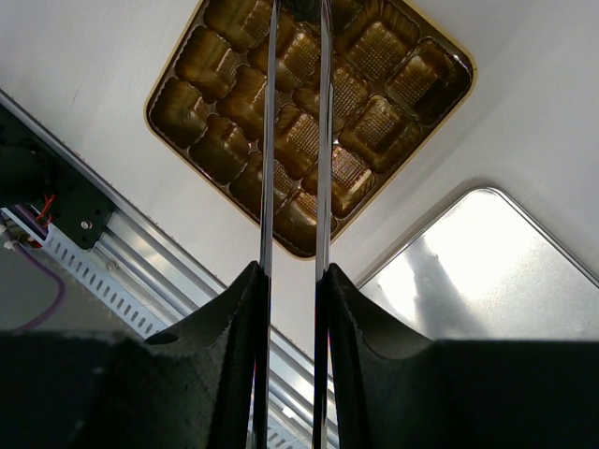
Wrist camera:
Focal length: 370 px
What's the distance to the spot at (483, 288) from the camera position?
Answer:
roughly 0.303m
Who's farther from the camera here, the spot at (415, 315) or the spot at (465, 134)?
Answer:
the spot at (415, 315)
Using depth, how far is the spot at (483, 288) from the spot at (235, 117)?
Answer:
roughly 0.249m
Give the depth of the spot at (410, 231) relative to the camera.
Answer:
roughly 0.308m
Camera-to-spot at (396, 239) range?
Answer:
roughly 0.313m
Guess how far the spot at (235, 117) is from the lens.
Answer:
roughly 0.299m
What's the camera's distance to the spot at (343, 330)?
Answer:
roughly 0.085m
